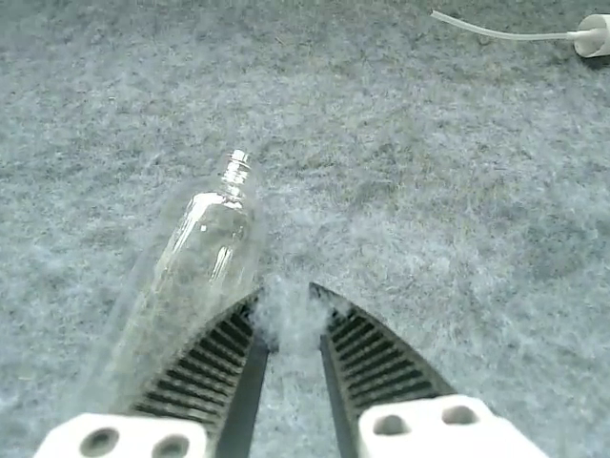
Depth reading at the point at <584, 159>? [millimetres] Roughly is fine. Answer in a sentence.
Answer: The camera is separated from the point at <584, 159> by 222 mm.
Between the point at <395, 439> and the point at <416, 237>, what's closest to the camera? Answer in a sentence.
Answer: In this photo, of the point at <395, 439> and the point at <416, 237>, the one closer to the camera is the point at <395, 439>.
What's the range from the camera to the point at <254, 328>? [millimetres] Roughly is fine. Tell me briefly.
Answer: The depth of the point at <254, 328> is 116 mm.
How far is the point at <30, 438> from where the picture was taken? [millimetres] Roughly is fine. Answer in a sentence.
Answer: The point at <30, 438> has a depth from the camera of 151 mm.
